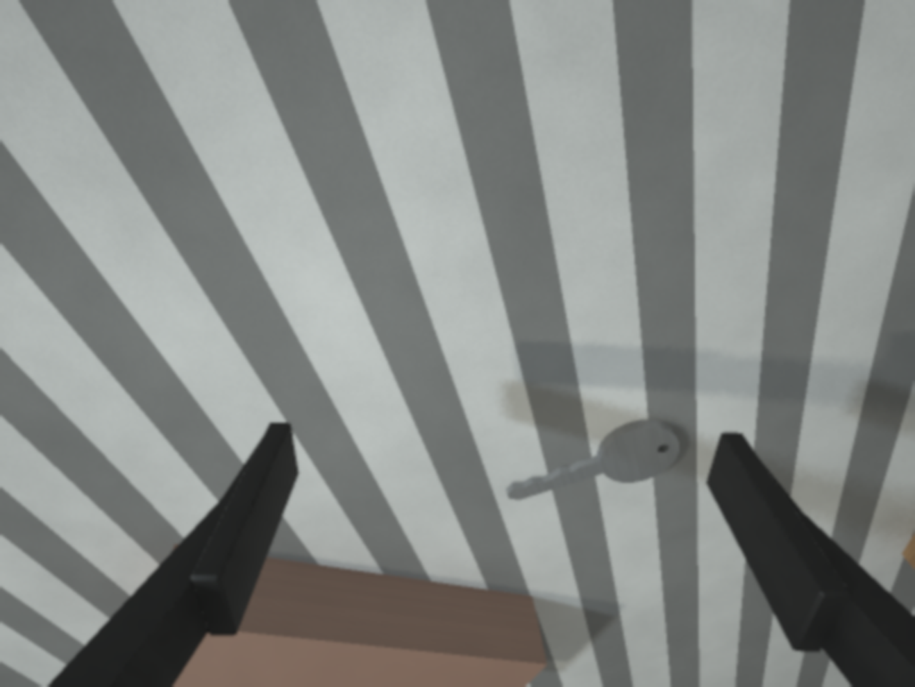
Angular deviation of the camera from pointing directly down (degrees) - 36 degrees
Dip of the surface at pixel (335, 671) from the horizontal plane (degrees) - 0 degrees
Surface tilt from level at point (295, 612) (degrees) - 90 degrees
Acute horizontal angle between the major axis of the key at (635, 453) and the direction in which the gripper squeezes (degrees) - 12 degrees
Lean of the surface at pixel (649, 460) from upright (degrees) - 89 degrees
